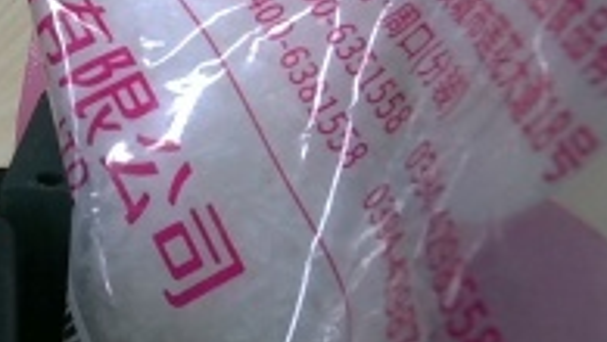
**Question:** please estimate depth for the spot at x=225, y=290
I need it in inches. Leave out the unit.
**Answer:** 3.4

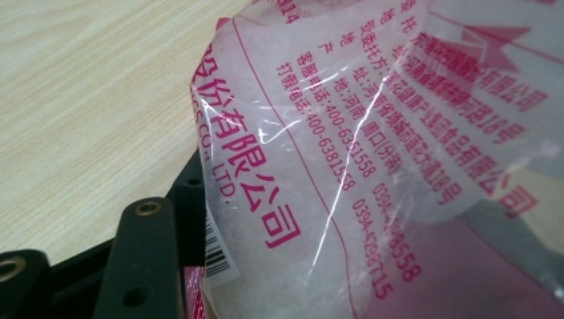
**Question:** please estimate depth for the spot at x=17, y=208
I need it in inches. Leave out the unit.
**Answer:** 4.2

